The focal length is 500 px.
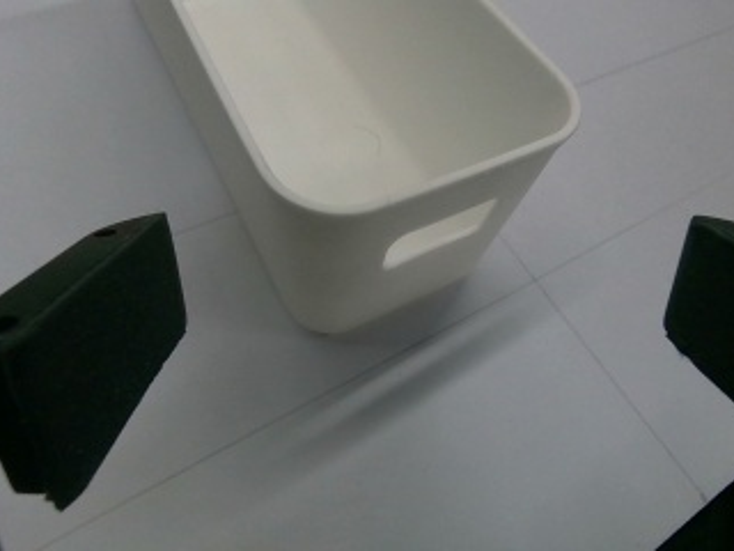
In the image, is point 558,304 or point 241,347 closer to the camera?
point 241,347

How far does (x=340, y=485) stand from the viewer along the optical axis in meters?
0.176

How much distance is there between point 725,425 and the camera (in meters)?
0.197

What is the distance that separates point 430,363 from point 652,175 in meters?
0.170

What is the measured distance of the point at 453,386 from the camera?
0.196 meters

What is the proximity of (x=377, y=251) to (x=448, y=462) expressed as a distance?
90mm

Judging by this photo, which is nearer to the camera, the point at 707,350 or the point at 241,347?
the point at 707,350

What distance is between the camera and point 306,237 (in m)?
0.130

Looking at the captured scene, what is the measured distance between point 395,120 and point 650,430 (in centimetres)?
18.2

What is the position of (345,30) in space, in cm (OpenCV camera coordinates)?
(-1.1, -13.2, 26.9)

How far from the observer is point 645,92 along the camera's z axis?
0.295 m

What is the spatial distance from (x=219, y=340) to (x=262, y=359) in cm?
1.9

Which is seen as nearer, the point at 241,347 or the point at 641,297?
the point at 241,347

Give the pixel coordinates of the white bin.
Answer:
(388, 182)

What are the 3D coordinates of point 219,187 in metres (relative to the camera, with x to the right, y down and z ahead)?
(-0.068, -0.041, 0.234)

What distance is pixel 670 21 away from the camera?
1.097 feet

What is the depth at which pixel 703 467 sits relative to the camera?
0.618ft

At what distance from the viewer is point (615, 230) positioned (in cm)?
24.2
